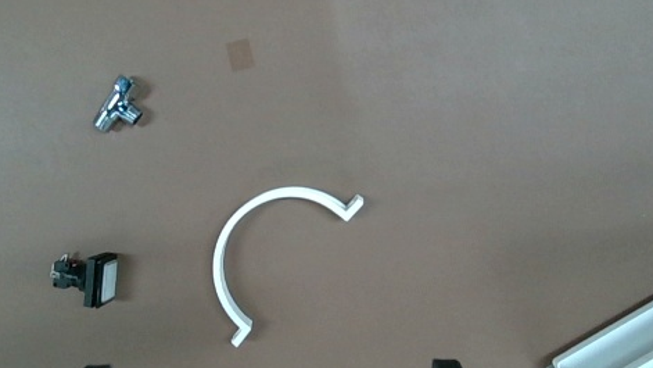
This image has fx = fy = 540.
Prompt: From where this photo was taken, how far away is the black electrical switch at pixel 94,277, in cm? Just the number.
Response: 52.6

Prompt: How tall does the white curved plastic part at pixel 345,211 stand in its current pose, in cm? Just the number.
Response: 2.2

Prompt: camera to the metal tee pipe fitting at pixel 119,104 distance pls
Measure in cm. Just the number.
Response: 53.5

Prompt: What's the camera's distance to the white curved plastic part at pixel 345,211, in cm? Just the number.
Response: 53.7

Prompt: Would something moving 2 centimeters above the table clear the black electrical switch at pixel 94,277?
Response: No

